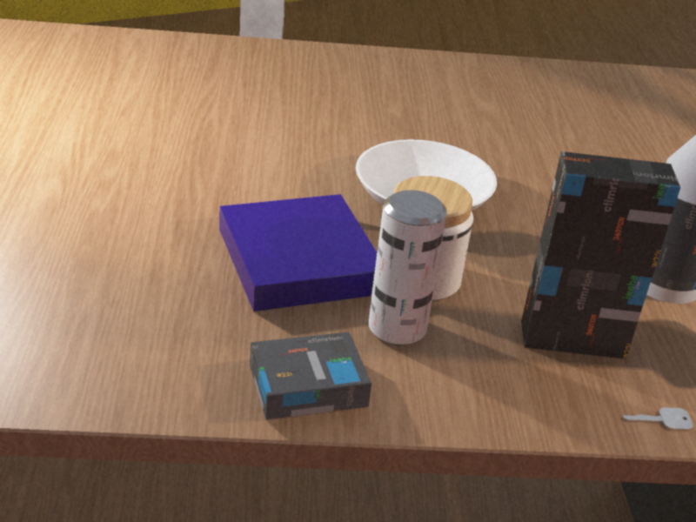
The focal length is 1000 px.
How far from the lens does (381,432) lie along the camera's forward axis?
31.44 inches

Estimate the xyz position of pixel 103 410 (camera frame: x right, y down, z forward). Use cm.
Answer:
(-19.3, 11.8, 79.2)

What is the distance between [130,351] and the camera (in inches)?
33.55

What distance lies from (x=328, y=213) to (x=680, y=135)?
547 millimetres

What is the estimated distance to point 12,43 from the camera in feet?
4.43

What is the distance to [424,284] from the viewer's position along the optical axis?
0.85 m

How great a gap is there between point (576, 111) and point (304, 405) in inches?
27.56

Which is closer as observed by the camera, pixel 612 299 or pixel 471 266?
pixel 612 299

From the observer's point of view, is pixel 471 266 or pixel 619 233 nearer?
pixel 619 233

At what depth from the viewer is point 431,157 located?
1.14 meters

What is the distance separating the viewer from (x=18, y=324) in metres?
0.87

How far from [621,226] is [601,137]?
473mm

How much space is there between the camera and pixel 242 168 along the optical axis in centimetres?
112.6

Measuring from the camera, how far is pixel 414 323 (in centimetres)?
87.5

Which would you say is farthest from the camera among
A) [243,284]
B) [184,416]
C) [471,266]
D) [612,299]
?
[471,266]

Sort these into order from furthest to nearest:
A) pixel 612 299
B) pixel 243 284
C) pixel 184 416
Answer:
pixel 243 284, pixel 612 299, pixel 184 416

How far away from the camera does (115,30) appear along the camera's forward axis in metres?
1.42

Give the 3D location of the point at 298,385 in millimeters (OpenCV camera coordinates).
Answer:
(-39, 99, 796)

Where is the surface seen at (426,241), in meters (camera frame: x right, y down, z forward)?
(0.065, -0.016, 0.826)

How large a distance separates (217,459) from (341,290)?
0.21 metres

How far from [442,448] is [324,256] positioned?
23.7 cm

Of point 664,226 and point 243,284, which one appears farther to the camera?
point 243,284

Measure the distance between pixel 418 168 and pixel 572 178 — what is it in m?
0.35
